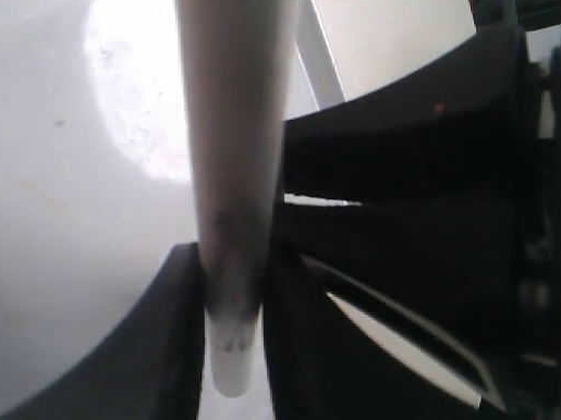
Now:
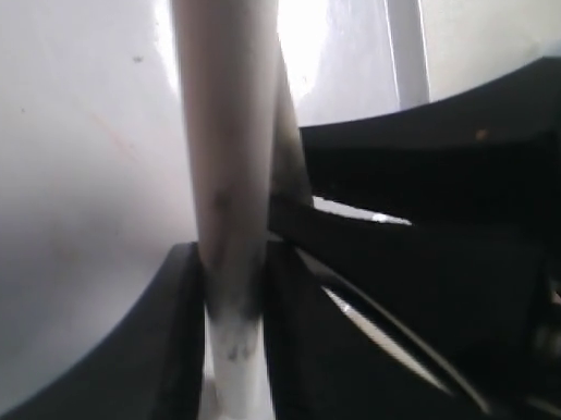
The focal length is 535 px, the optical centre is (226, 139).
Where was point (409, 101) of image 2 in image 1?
hidden
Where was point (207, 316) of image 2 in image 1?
on the gripper
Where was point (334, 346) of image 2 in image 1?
on the gripper
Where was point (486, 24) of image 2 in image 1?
[395, 47]
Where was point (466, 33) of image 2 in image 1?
[378, 59]
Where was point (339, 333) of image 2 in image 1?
on the gripper
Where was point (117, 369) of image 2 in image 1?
on the gripper
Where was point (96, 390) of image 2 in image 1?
on the gripper
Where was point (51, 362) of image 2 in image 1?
out of view
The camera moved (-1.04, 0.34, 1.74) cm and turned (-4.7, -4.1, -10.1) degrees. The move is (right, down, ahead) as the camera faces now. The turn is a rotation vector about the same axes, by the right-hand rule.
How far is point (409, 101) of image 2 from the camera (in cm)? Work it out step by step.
In image 1: hidden, so can't triangulate
Estimated depth ≈ 27.5 cm
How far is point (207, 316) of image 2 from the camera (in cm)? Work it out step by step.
In image 1: it moves with the camera, so can't triangulate
Estimated depth ≈ 11.2 cm
